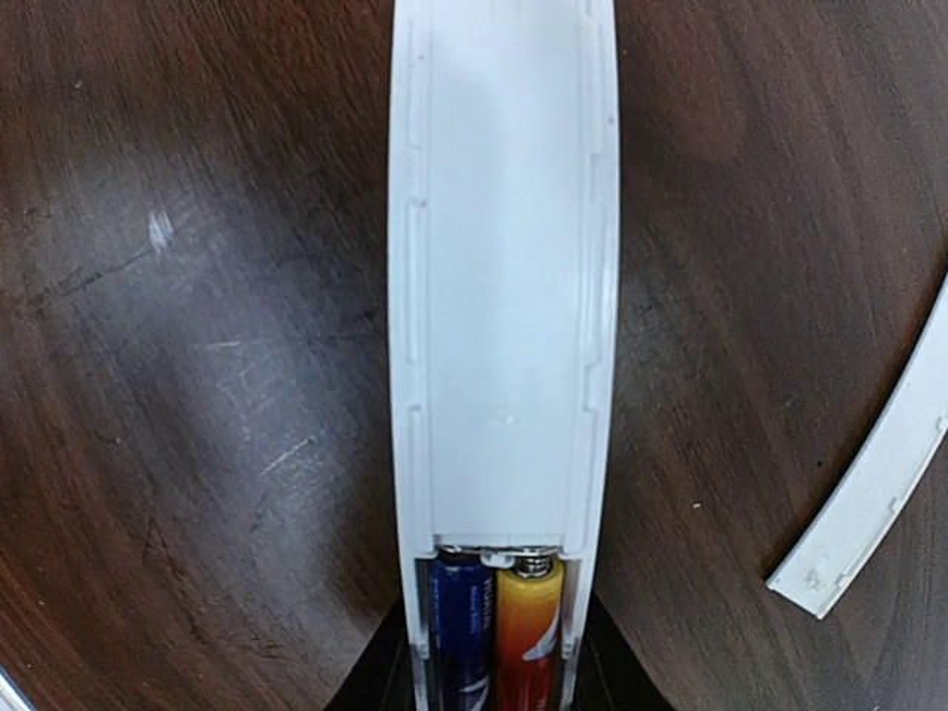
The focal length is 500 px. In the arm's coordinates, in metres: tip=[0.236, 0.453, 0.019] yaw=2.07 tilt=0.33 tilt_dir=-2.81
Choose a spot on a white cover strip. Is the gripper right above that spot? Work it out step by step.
White cover strip: at (861, 511)
Where the gripper would land: (489, 621)
Gap right in the picture ≈ 0.097 m
Gap up in the picture ≈ 0.011 m
Picture right, in the arm's axes = (cos(yaw), sin(yaw)) = (cos(2.07), sin(2.07)) = (-0.479, 0.878)
Picture up, in the arm's axes = (-sin(yaw), cos(yaw)) = (-0.878, -0.479)
Move = gap right × picture right + gap up × picture up = 0.097 × (-0.479, 0.878) + 0.011 × (-0.878, -0.479) = (-0.056, 0.080) m
Target = tip + move = (0.236, 0.453) + (-0.056, 0.080) = (0.180, 0.533) m
Distance to move = √((-0.056)² + 0.080²) = 0.098 m
Lined up (within 0.02 m)? 0.098 ≥ 0.02, so no
